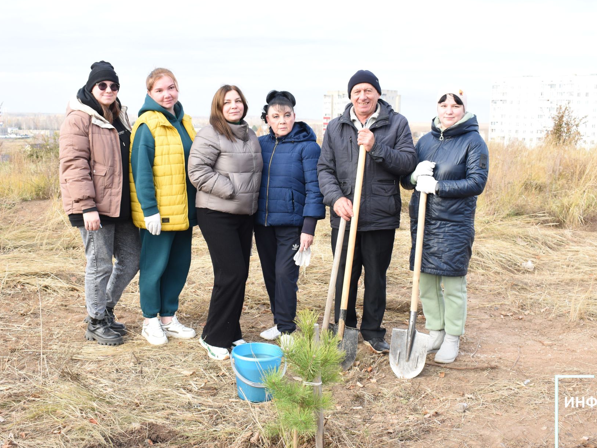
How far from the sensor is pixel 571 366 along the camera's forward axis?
3.92m

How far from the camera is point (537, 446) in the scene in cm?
287

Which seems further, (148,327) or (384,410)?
(148,327)

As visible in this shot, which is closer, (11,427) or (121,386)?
(11,427)

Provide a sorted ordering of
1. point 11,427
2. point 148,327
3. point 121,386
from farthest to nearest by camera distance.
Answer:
point 148,327
point 121,386
point 11,427

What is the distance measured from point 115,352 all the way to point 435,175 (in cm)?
271

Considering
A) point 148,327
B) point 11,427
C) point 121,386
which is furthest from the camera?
point 148,327

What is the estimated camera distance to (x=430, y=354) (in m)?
4.13

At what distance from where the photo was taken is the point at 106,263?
4.00 meters

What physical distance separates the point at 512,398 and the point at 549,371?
1.96ft

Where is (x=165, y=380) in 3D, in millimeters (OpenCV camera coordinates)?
(-907, 1069, 3604)

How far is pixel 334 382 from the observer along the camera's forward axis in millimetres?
2515

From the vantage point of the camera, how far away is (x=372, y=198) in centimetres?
377

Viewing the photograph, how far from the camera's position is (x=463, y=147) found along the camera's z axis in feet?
11.9

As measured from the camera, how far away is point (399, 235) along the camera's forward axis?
7.79 meters

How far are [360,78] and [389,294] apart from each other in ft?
8.48

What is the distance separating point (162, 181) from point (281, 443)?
6.81 ft

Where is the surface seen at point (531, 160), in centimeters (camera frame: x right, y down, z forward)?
(450, -123, 1030)

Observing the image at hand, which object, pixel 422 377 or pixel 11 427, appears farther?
pixel 422 377

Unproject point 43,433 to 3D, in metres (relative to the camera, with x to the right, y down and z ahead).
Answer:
(-1.40, 1.15, 2.89)

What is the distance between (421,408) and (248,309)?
226cm

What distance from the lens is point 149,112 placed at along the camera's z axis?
3.90 meters

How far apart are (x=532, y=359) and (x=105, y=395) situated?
310cm
